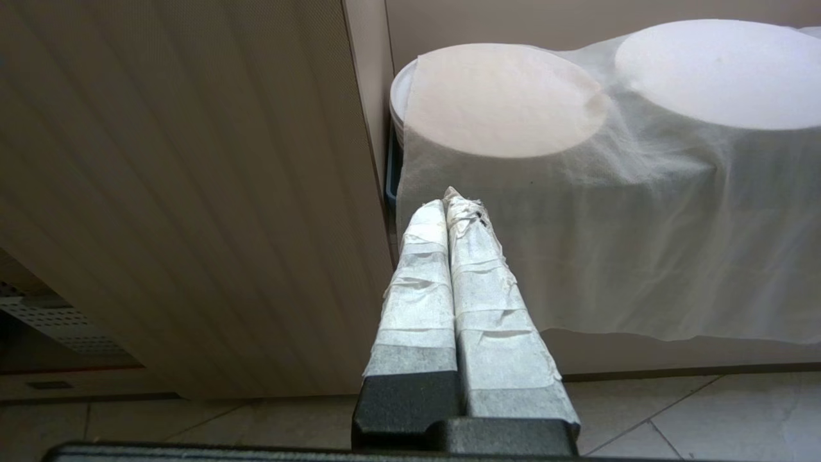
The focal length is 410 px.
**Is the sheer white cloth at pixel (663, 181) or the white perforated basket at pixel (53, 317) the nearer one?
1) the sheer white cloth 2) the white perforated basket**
1

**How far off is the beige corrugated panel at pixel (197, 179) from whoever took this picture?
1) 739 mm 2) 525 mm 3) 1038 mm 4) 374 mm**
4

